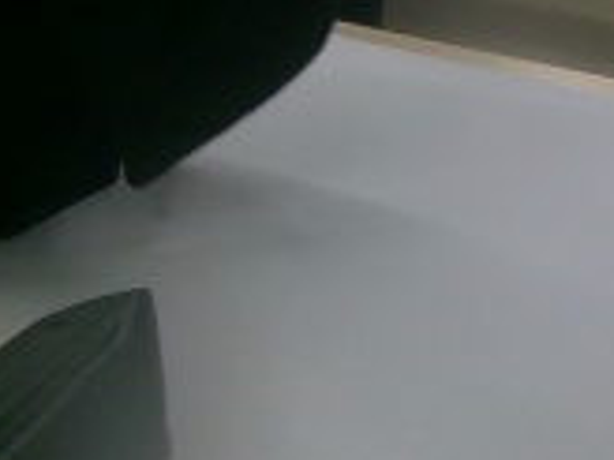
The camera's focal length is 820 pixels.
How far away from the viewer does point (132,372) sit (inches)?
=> I'd say 3.4 in.
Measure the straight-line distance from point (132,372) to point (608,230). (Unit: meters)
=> Estimated: 0.263 m.
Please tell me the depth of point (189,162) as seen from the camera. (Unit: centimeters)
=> That's 39.2 cm.
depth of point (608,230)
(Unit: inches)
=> Maybe 12.2 in.
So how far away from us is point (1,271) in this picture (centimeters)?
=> Roughly 31.3 cm.
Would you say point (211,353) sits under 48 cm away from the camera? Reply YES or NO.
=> YES
